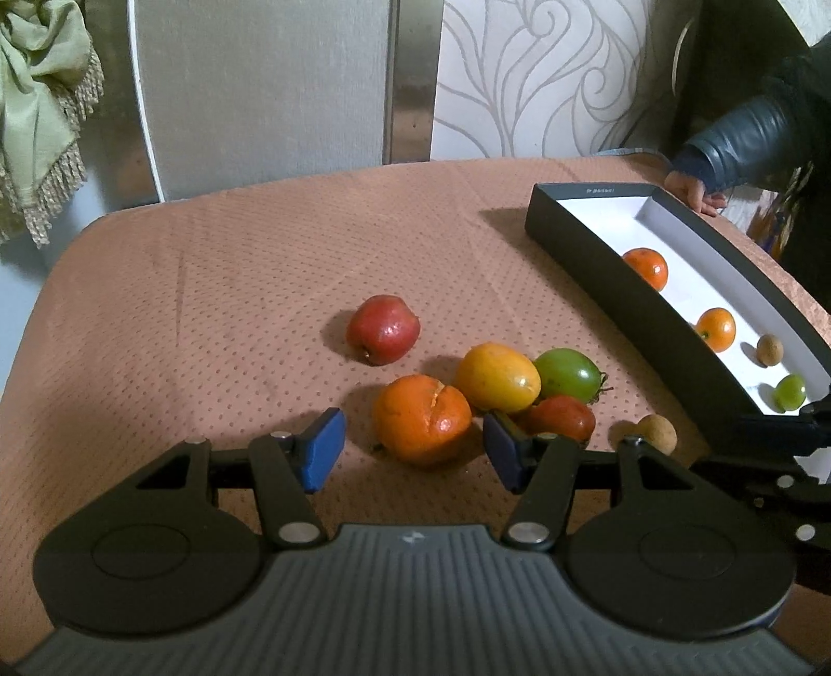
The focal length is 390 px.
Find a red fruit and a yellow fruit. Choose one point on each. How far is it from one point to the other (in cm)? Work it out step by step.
Red fruit: pixel (385, 329), depth ≈ 18.2 cm
Yellow fruit: pixel (494, 376), depth ≈ 16.6 cm
Offset in the image plane ≈ 5.3 cm
Depth offset = 18.2 - 16.6 = 1.6 cm
Distance = √(offset in the image plane² + depth offset²) = √(5.3² + 1.6²) = 5.5 cm
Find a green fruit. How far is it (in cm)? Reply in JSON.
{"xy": [566, 372], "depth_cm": 17.3}
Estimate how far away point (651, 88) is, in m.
0.536
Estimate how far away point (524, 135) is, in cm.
55.0
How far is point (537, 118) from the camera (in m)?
0.534
